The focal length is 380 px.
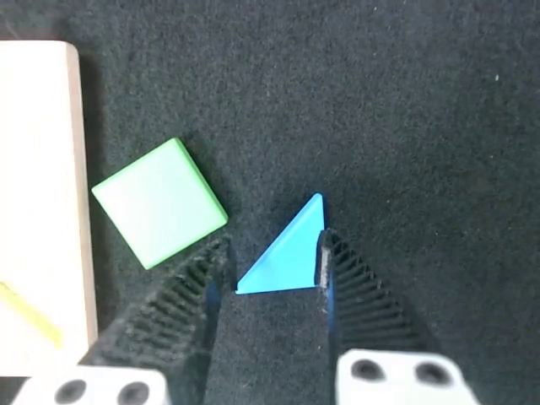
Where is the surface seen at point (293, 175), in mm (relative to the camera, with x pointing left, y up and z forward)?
(-11, 8, 143)

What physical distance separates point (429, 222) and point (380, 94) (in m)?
0.052

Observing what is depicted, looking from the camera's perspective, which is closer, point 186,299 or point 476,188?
point 186,299

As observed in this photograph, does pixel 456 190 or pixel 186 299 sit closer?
pixel 186 299

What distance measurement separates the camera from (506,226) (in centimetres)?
14.8

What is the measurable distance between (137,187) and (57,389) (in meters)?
0.074

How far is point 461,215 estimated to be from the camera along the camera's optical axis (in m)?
0.147

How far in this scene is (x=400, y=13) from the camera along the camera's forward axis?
0.135 meters

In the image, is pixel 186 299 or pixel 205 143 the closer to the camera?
pixel 186 299

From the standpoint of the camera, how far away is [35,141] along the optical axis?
13.5 cm

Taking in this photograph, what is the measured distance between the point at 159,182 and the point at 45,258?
2.09 inches

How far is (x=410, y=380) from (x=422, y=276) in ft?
0.277

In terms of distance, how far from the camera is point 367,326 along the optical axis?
0.089 meters

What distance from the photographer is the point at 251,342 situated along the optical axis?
0.154 m

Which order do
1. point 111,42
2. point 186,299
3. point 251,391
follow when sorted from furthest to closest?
point 251,391 → point 111,42 → point 186,299

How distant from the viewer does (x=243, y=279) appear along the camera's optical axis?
0.459ft

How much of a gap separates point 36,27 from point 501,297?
0.201 m

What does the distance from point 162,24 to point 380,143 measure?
0.292ft

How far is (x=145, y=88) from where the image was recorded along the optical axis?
138mm

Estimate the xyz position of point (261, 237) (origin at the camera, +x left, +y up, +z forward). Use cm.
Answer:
(0.1, -1.6, 14.7)

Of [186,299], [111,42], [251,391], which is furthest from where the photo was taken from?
[251,391]

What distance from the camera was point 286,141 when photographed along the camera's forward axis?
141 mm

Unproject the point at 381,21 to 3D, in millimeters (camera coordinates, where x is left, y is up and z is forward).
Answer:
(-41, 62, 136)
